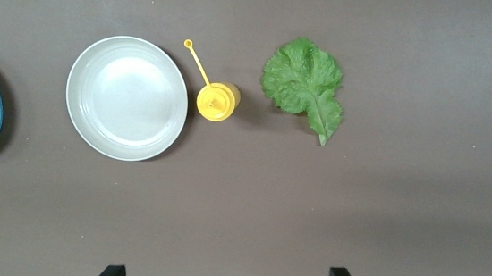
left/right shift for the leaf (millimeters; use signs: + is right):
90
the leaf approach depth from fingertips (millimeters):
395
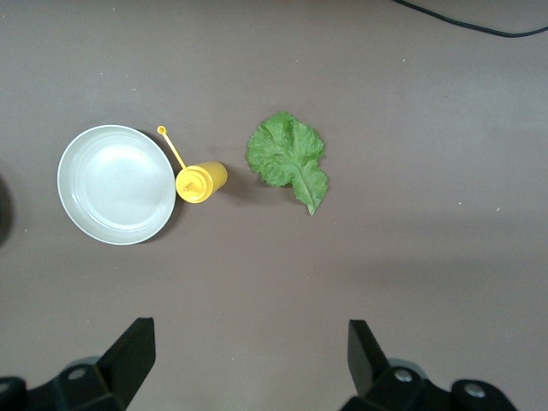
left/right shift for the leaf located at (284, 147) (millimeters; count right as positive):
28
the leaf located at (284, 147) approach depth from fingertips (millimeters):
382
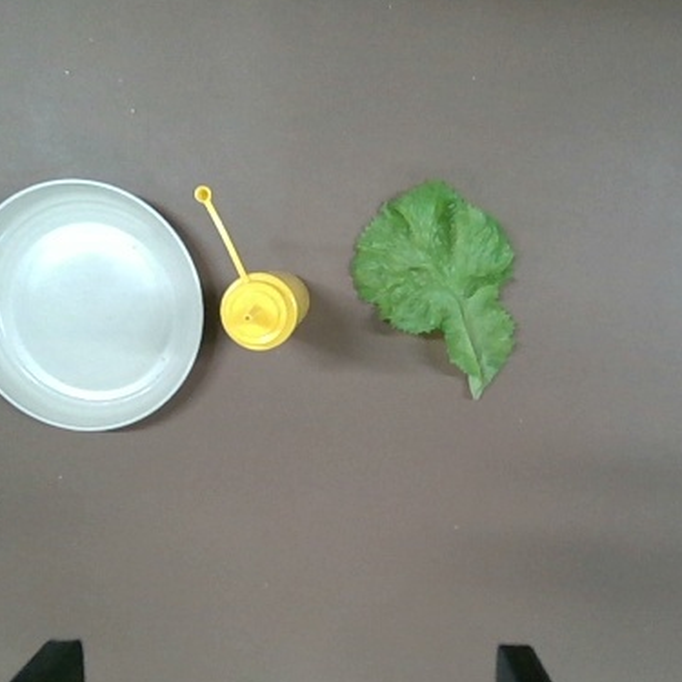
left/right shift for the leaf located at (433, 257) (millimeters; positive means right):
85
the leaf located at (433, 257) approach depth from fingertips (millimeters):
400
